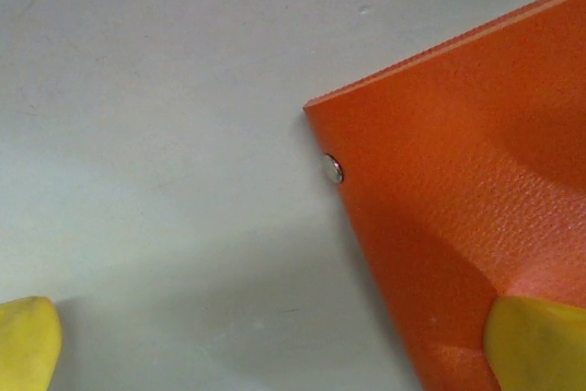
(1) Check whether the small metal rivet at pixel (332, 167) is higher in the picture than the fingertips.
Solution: Yes.
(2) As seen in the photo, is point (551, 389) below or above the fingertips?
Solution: Point (551, 389) appears below the fingertips in the photo.
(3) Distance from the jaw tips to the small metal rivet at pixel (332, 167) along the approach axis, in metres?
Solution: Around 0.009 m to go.
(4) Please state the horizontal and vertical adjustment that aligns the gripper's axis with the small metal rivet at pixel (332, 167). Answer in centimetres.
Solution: In the gripper's own frame, pointing the fingers straight at the small metal rivet at pixel (332, 167) calls for a shift of 1.2 cm to the right and 3.2 cm up.
